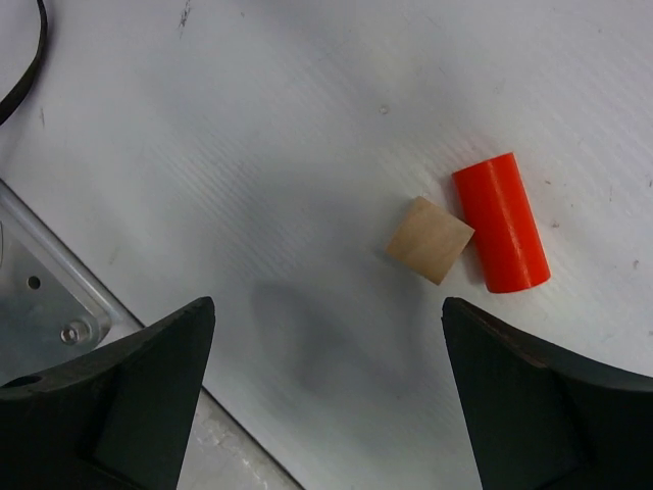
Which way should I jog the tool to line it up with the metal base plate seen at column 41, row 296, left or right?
left

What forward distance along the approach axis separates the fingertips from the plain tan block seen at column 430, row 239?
1.4 centimeters

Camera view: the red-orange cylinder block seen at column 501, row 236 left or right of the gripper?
right

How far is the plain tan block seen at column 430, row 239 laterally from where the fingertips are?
3.6 centimeters to the right

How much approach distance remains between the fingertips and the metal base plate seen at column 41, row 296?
1.5 centimeters

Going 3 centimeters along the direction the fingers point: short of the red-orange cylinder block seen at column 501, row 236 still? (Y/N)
N

